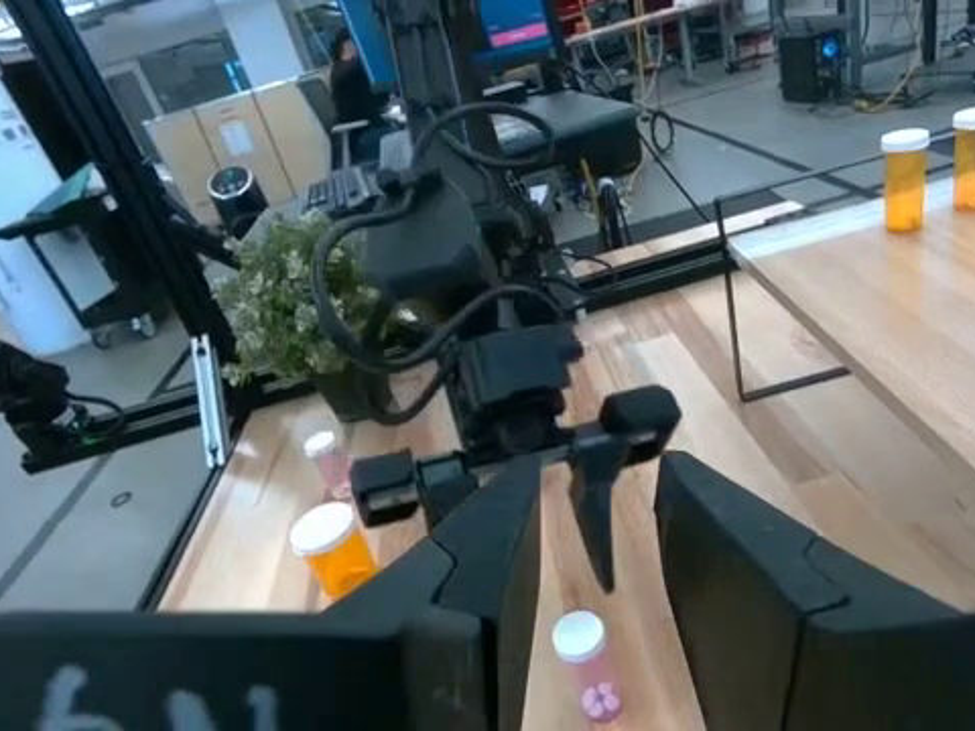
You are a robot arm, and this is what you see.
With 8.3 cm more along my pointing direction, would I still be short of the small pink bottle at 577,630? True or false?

true

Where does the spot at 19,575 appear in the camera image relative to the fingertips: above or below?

below

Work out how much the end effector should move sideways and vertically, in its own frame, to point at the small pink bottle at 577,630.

right: 0.9 cm, down: 18.5 cm

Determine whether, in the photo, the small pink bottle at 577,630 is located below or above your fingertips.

below

